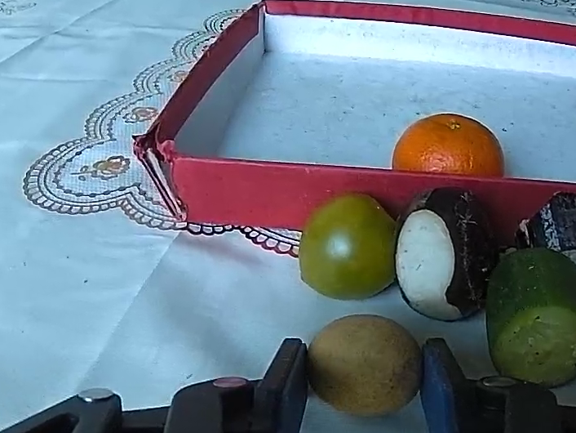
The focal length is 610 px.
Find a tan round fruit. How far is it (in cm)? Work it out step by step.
Position in the image: (362, 365)
Endpoints: (364, 314), (364, 415)
Size in pixels = 415 - 314 = 101 px
True size ≈ 2.5 cm
Depth = focal length · true size / size in pixels = 610 · 2.5 / 101 = 15.1 cm
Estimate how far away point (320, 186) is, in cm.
20.9
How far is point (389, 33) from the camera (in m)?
0.370
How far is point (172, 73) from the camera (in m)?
0.352
